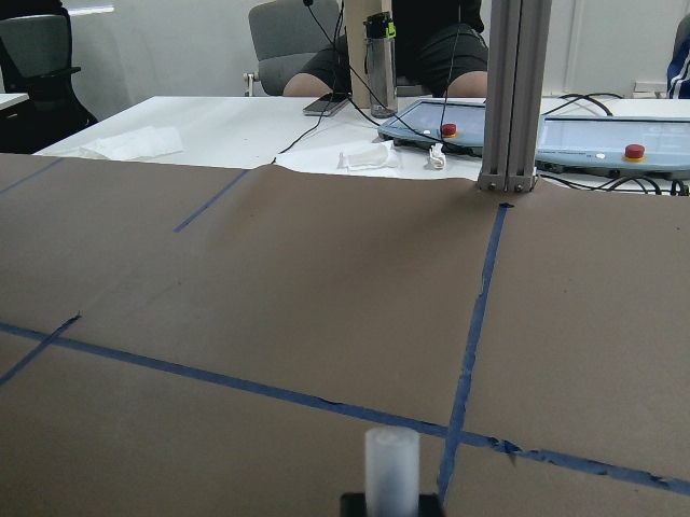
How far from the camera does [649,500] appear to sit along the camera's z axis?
0.306m

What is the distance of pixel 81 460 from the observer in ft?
1.229

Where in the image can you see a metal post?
(508,96)

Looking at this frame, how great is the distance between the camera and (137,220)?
698 mm

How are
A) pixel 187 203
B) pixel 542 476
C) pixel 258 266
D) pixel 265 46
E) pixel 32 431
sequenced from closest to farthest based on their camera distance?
pixel 542 476 → pixel 32 431 → pixel 258 266 → pixel 187 203 → pixel 265 46

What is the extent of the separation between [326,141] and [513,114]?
627 millimetres

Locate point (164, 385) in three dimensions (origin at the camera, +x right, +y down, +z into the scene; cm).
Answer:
(-15.7, 11.1, 43.1)

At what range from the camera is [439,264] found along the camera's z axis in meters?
0.534

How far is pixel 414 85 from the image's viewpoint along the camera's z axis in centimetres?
159.7

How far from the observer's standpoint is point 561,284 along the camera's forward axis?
0.485 meters

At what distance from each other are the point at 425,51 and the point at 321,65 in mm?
319

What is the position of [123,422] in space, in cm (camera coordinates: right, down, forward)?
(-17.9, 13.4, 40.1)

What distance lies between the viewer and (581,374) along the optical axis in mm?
392

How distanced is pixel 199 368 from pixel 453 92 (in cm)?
115.9

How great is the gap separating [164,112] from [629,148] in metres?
1.235

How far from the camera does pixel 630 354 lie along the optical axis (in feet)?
1.324

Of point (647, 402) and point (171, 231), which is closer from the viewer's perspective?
point (647, 402)

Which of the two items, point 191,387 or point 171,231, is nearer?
point 191,387
